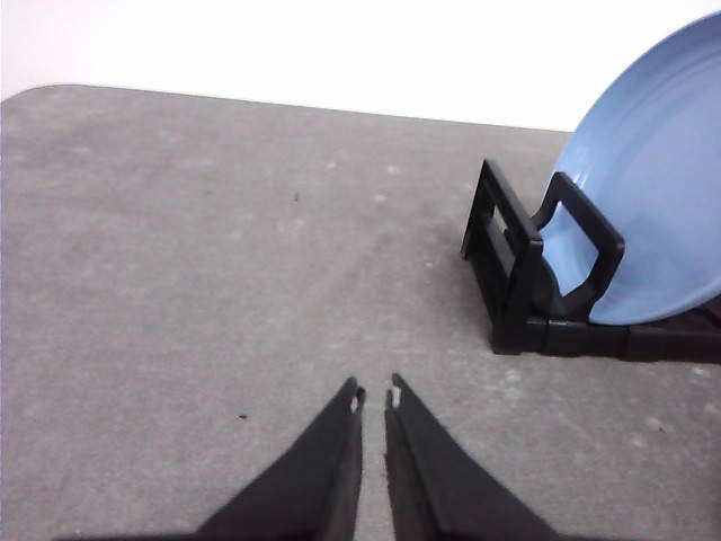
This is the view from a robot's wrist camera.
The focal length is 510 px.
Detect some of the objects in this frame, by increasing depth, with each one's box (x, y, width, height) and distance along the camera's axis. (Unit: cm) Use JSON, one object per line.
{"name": "black dish rack", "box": [462, 160, 259, 203], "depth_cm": 30.1}
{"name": "blue plate", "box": [541, 12, 180, 313], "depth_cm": 35.7}

